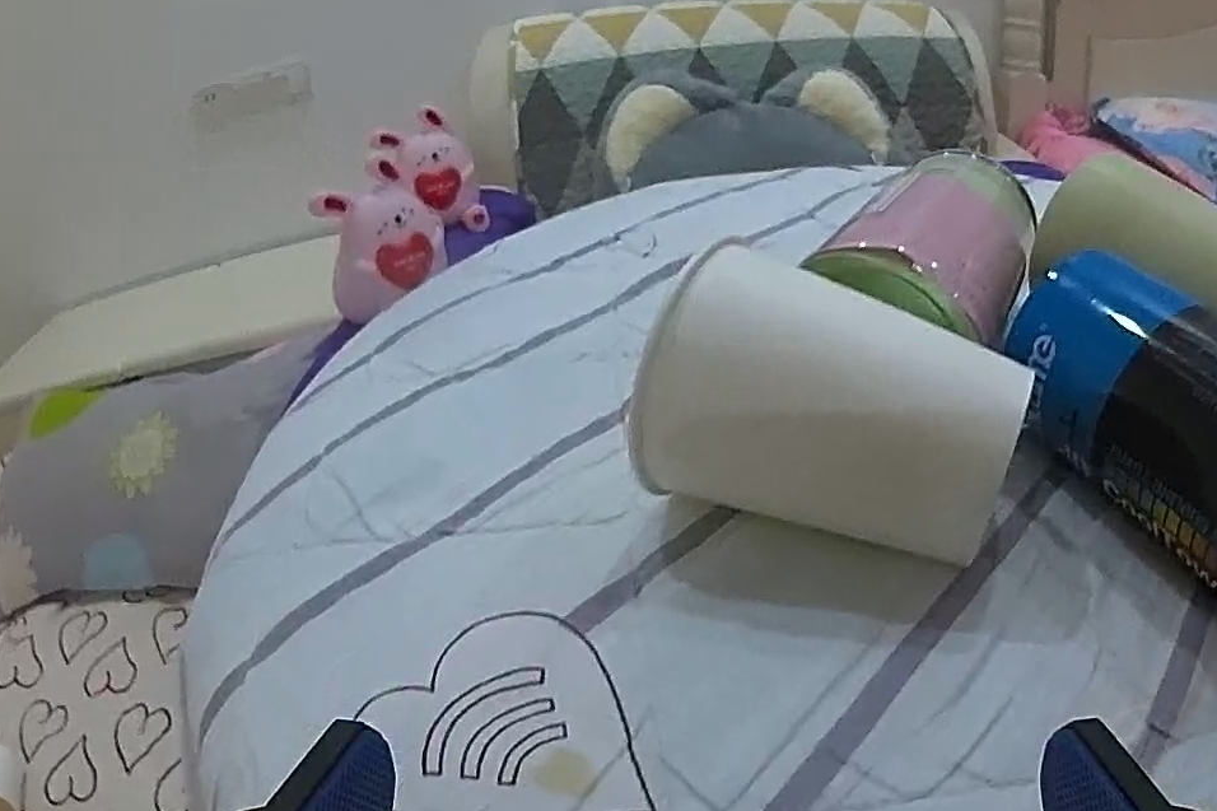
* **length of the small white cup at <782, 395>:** 9 centimeters.
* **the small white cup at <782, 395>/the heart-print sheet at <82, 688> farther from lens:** The heart-print sheet.
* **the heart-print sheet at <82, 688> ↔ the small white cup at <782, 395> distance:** 94 centimeters.
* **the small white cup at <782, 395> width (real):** 6 centimeters.
